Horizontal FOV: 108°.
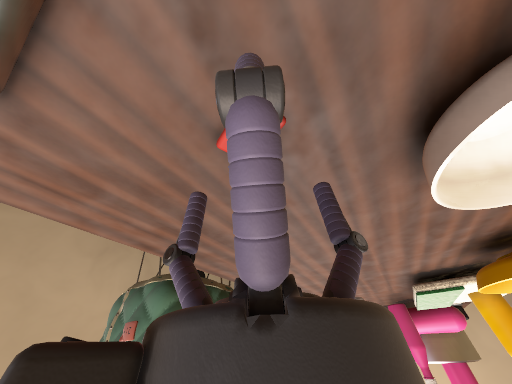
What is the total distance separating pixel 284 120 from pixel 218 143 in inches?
2.37

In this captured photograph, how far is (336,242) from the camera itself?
0.121 m

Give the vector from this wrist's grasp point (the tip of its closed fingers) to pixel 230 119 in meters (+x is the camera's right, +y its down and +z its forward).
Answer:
(-0.007, 0.003, -0.088)

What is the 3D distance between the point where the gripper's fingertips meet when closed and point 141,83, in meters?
0.103

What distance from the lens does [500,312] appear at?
1.560ft

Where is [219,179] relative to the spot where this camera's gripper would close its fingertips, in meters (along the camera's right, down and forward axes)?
(-0.043, 0.006, 0.081)

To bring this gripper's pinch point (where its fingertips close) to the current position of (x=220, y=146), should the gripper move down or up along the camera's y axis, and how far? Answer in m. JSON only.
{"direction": "up", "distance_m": 0.021}

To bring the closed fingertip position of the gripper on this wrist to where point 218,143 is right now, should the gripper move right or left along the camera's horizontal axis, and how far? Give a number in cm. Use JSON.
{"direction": "left", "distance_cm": 3.4}

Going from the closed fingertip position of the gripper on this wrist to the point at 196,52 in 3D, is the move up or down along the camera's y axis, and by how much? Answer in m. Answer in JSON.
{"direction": "up", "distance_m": 0.072}

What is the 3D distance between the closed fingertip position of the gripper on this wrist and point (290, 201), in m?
0.130

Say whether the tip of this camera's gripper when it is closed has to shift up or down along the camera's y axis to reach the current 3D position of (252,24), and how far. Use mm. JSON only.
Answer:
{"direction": "up", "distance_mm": 82}

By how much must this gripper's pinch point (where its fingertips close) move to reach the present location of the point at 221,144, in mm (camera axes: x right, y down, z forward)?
(-32, -22, 34)

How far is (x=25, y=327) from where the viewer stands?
136.3 cm

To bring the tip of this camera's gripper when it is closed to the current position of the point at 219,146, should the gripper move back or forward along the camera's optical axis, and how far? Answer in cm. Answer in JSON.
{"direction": "forward", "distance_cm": 3.6}

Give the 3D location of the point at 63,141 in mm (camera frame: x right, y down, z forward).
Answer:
(-174, -46, 169)

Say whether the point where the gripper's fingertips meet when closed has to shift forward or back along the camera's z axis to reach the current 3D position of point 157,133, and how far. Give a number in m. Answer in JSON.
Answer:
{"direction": "forward", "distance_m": 0.035}

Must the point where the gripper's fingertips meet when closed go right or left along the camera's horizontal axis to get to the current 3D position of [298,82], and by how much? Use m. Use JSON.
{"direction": "right", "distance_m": 0.031}

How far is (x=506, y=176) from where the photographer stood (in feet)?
0.583
